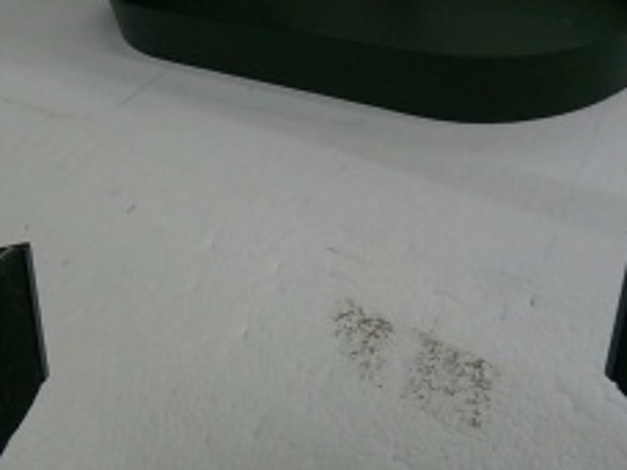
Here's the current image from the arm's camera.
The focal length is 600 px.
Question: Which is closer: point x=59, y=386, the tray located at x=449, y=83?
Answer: Point x=59, y=386

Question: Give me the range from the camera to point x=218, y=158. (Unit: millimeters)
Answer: 250 mm

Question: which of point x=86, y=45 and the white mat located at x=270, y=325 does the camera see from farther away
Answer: Point x=86, y=45

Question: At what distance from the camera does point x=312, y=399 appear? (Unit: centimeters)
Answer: 16.9 cm

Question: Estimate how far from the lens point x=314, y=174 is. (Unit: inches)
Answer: 9.3 in

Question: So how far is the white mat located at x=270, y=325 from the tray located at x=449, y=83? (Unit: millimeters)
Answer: 120 mm

